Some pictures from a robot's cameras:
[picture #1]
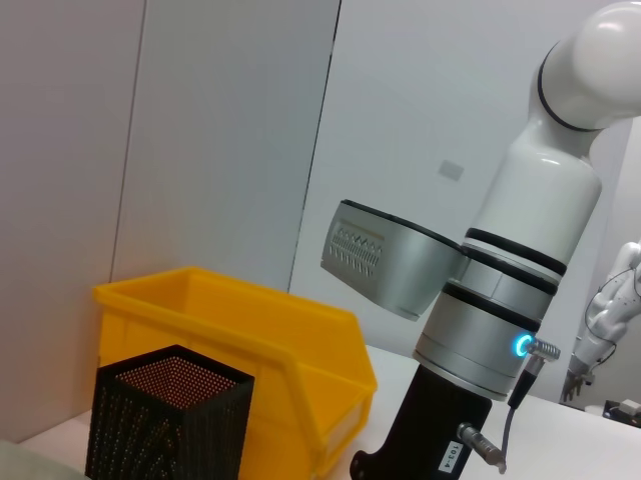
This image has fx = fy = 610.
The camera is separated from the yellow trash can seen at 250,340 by 17.8 in.
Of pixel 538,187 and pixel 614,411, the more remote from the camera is pixel 614,411.
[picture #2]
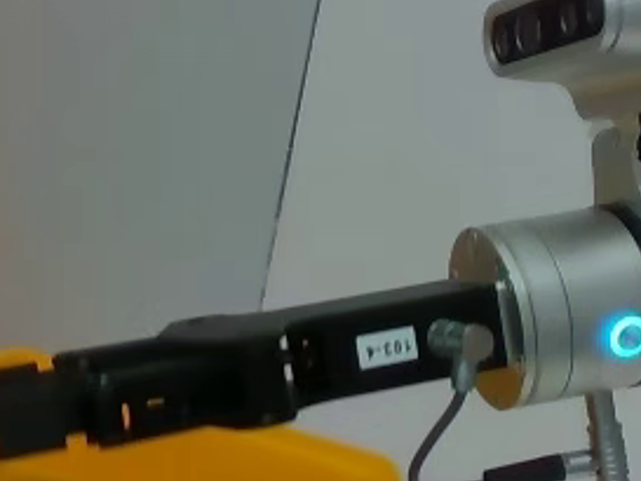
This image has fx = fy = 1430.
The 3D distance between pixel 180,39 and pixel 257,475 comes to 10.0 in.
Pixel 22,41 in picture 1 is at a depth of 15.8 in.
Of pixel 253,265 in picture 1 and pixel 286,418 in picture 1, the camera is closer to pixel 286,418 in picture 1.
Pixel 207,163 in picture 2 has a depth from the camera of 31.5 in.
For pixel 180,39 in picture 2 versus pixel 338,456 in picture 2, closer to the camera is pixel 338,456 in picture 2.
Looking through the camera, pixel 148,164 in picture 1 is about 21.4 in away.
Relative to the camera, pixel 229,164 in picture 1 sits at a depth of 26.4 in.
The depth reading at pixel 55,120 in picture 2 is 25.4 in.
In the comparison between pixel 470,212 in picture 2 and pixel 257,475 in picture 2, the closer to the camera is pixel 257,475 in picture 2.
